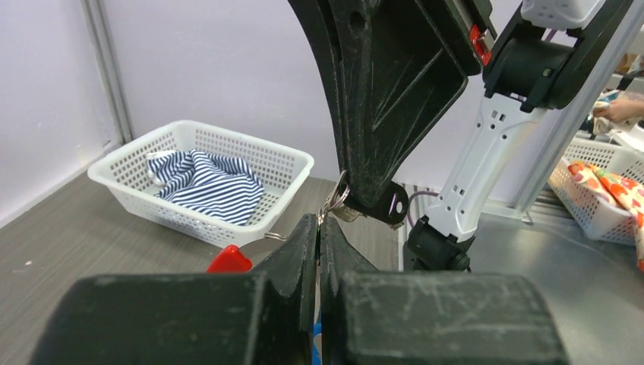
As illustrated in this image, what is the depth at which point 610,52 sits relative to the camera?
571 mm

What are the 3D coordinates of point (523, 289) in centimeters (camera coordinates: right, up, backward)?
(2.1, -1.1, -3.4)

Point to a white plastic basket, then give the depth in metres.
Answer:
[292, 163], 0.693 metres

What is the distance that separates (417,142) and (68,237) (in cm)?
65.0

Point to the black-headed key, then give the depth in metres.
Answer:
(393,206), 0.172 metres

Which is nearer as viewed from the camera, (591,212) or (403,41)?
(403,41)

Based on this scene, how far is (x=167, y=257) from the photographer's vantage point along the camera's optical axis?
0.56 metres

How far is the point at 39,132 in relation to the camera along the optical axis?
0.65 m

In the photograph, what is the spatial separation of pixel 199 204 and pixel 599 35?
60.7 cm

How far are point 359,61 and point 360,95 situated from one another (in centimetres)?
1.4

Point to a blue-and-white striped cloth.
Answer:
[208, 183]

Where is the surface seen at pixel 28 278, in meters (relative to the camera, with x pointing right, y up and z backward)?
(-0.451, -0.144, -0.499)

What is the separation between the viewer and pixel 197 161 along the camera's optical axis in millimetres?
685

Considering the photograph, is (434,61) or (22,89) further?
(22,89)

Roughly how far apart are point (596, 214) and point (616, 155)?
1.144 feet

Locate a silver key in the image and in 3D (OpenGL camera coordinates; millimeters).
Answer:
[343,212], at (11, -14, -160)

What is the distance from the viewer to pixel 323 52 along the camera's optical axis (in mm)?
153

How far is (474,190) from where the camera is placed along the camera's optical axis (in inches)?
16.69

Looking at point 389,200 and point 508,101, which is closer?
point 389,200

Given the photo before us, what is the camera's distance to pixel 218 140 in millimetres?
737

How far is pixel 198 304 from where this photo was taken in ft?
0.11
